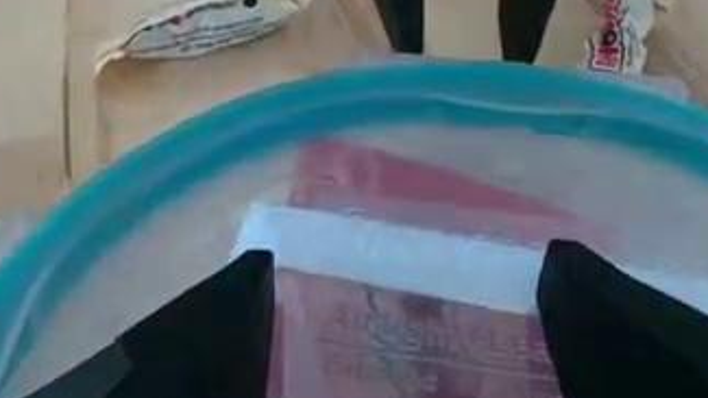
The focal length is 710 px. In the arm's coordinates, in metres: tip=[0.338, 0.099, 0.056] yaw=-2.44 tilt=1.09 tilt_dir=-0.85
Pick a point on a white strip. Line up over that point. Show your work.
White strip: at (417, 259)
Where the gripper would land: (412, 327)
Offset right in the image ≈ 0.001 m
Offset up in the image ≈ 0.011 m
Image right, in the arm's axes = (cos(yaw), sin(yaw)) = (cos(-2.44), sin(-2.44)) = (-0.764, -0.645)
Image up, in the arm's axes = (-sin(yaw), cos(yaw)) = (0.645, -0.764)
Move = offset right × image right + offset up × image up = 0.001 × (-0.764, -0.645) + 0.011 × (0.645, -0.764) = (0.006, -0.009) m
Goal = tip + move = (0.338, 0.099) + (0.006, -0.009) = (0.344, 0.090) m
Distance to move = √(0.006² + (-0.009)²) = 0.011 m
Lined up already (within 0.02 m)? 0.011 < 0.02, so yes
